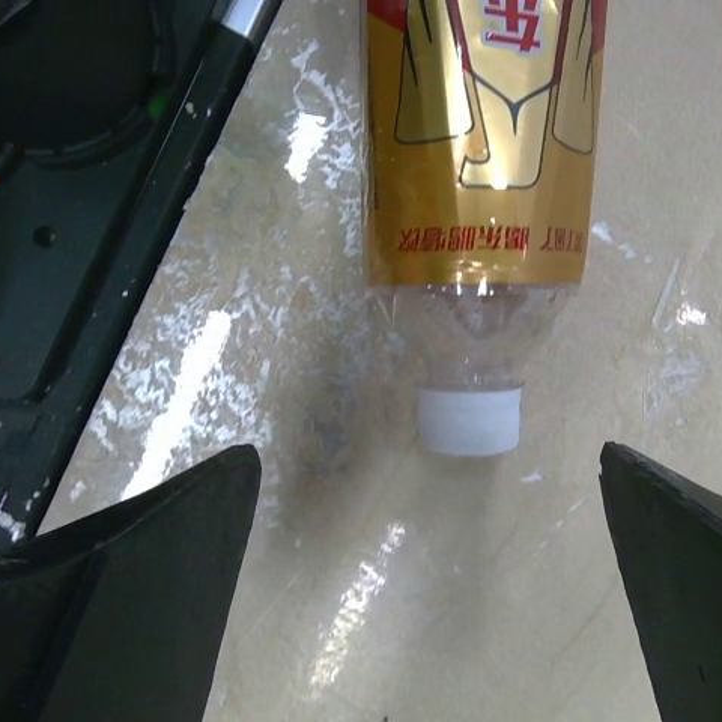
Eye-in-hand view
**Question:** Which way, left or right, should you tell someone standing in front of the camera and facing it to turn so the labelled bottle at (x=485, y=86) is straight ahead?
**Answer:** left

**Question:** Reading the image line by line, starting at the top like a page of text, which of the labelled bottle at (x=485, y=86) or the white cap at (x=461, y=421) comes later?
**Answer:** the white cap

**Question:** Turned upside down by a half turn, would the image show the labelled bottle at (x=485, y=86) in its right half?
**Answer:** no

